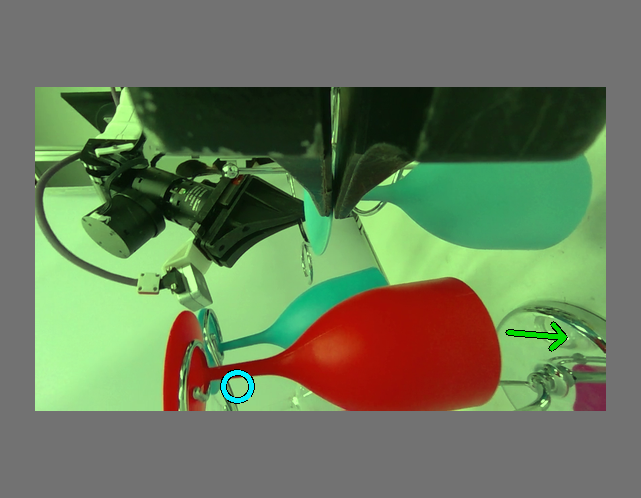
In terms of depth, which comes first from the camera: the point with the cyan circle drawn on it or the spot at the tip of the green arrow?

spot at the tip of the green arrow

